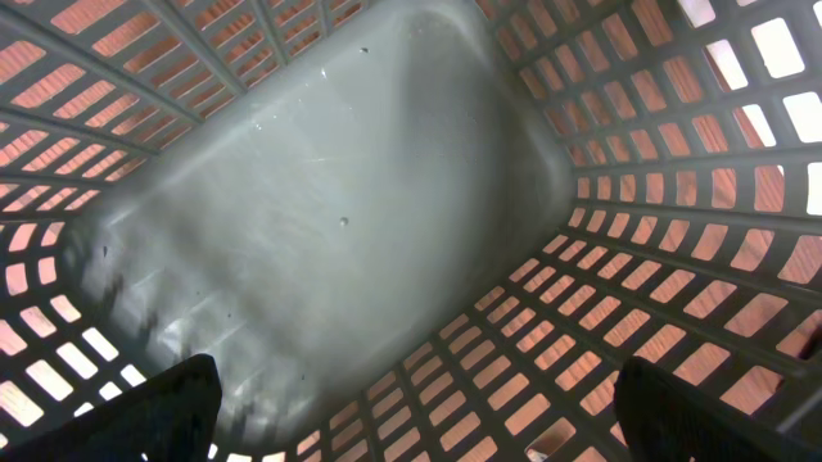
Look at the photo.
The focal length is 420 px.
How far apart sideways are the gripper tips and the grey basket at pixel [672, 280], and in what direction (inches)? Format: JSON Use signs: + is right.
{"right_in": 6.0}

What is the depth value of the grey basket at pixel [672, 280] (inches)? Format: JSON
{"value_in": 9.7}

